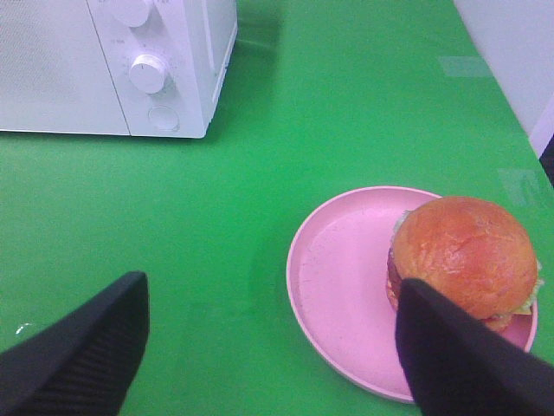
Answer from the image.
Operator: If the burger at (465, 253) were knocked straight sideways toward the closer of the photo's left and right edges, which edge would it head for, left or right?
Robot: right
Operator: What sign is the burger at (465, 253)'s horizontal offset from centre if rightward counts as positive, positive or negative?
Robot: positive
